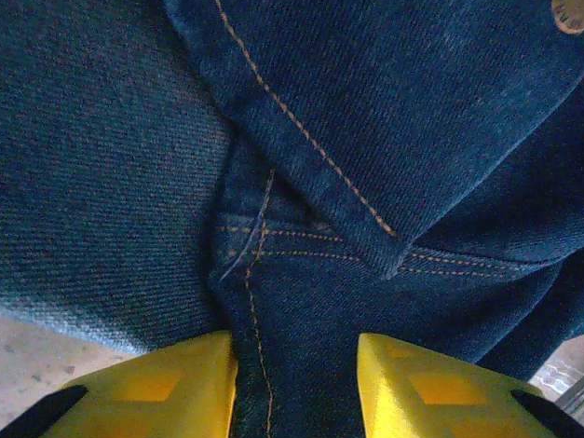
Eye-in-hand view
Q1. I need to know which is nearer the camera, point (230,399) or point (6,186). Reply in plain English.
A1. Point (230,399) and point (6,186) differ in depth, and the closer of them is point (6,186).

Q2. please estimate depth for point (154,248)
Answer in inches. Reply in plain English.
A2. The camera is separated from point (154,248) by 3.2 in.

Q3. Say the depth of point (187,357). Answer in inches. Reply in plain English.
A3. From the viewpoint of this photo, point (187,357) is 3.0 in away.

